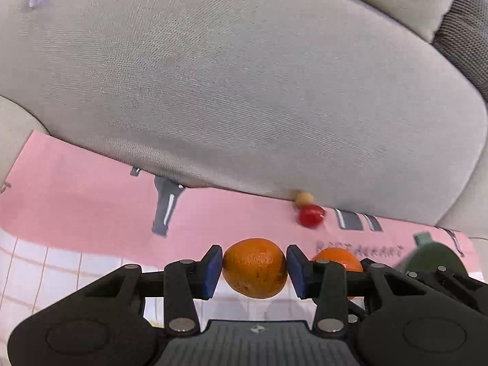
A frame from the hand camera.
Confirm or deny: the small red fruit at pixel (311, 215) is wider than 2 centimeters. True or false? True.
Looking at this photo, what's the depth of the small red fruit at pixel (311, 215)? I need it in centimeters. 32.9 centimeters.
